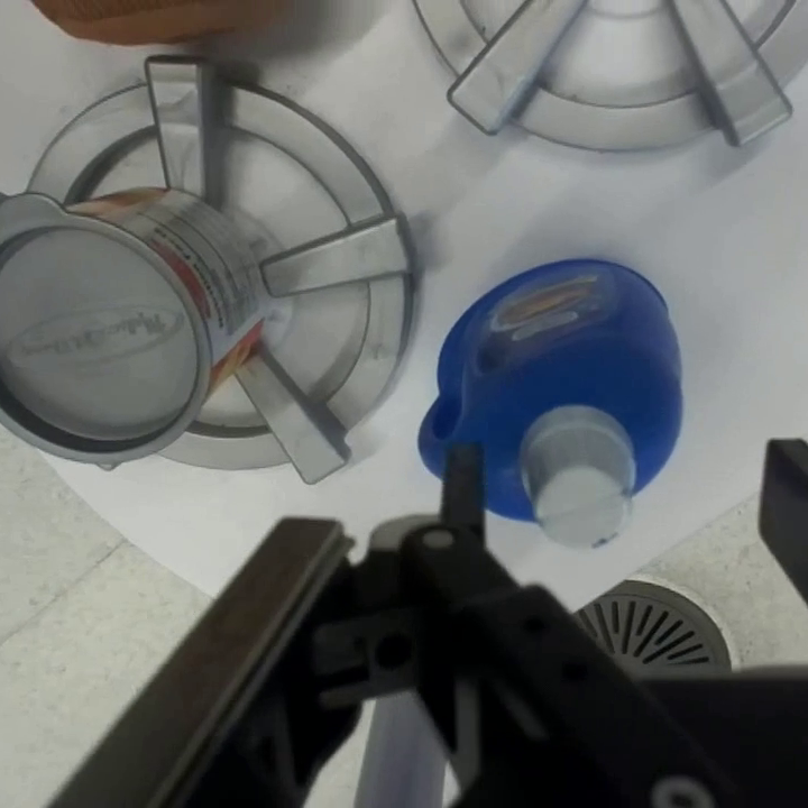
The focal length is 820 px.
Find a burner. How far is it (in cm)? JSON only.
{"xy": [620, 74], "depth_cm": 24.5}
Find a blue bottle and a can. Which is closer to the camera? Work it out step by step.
Blue bottle: at (560, 366), depth: about 18.5 cm
Can: at (107, 295), depth: about 20.8 cm
Depths: 18.5 < 20.8
Closer: blue bottle
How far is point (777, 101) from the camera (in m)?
0.224
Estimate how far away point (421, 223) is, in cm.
27.0
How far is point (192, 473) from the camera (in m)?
0.308
